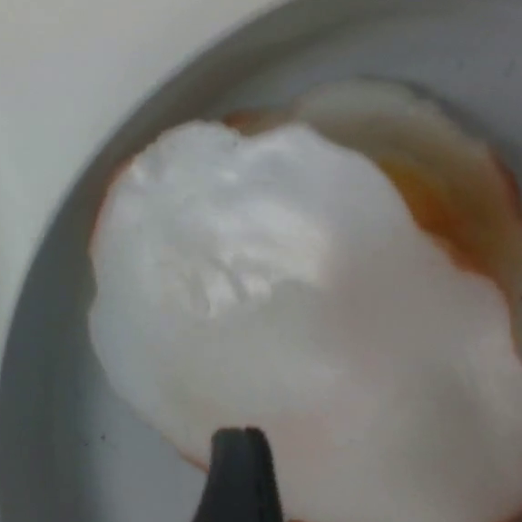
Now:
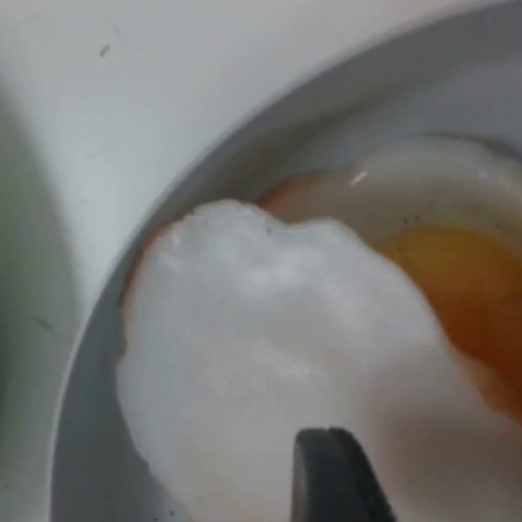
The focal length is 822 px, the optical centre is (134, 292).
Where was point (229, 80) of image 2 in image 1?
[132, 18]
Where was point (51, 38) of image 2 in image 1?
out of view
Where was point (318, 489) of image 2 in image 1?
on the gripper
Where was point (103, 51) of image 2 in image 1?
out of view
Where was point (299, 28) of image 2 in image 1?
out of view
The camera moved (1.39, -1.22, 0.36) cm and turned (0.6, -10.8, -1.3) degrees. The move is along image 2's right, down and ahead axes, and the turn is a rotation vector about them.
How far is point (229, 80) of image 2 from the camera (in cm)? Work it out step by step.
Match in image 1: (132, 18)
Lens distortion: small
Without the rotation = (132, 18) rotated by (-0.6, 10.8, 1.3) degrees = (295, 24)
Disparity in x = 295 - 229 = 66 px
Pixels from centre = 295 - 134 = 161 px
Depth = (focal length * move right - pixels from centre * move ahead) / disparity = (822 * 1.39 - 161 * 0.36) / 66 = (1142.58 - 57.96) / 66 = 1084.62 / 66 = 16.4 cm
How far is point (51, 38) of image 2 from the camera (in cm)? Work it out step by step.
Match in image 1: out of view, so can't triangulate
Depth by eye ≈ 18.2 cm
